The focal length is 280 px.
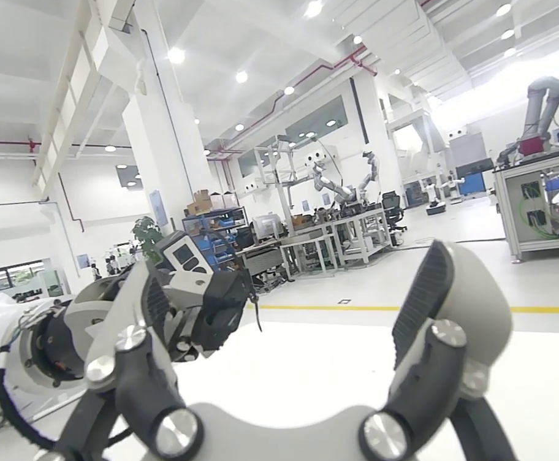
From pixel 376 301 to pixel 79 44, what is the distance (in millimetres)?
5983

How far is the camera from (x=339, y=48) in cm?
586.5

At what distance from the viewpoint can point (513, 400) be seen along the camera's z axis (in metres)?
0.343

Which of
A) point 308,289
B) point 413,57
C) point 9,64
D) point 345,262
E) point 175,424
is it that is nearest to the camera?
point 175,424

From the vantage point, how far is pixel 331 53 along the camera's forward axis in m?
5.628

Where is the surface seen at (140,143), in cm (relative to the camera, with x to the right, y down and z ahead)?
(-250.7, -155.9, 502.6)

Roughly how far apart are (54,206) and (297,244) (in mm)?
6336

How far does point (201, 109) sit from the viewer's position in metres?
6.492

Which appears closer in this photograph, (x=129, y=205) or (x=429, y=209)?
(x=429, y=209)

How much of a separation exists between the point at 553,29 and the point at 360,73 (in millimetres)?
3552

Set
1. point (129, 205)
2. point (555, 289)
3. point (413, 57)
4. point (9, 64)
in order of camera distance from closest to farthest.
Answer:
point (555, 289) → point (9, 64) → point (413, 57) → point (129, 205)

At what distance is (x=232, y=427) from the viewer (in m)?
0.060

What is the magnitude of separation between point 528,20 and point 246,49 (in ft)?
17.912

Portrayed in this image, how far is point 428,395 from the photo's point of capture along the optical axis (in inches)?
2.45

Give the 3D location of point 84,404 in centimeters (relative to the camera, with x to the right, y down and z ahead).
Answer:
(-5.1, 4.6, 7.0)

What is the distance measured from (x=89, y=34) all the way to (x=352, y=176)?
5.147 m

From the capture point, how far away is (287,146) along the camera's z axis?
527.9cm

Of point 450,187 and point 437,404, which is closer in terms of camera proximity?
point 437,404

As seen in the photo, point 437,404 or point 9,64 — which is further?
point 9,64

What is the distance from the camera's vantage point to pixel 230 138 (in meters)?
7.499

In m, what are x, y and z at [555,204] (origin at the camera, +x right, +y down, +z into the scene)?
(2.634, -0.241, 2.577)

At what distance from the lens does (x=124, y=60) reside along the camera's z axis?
4395 mm

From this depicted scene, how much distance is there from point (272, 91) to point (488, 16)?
4.456 metres
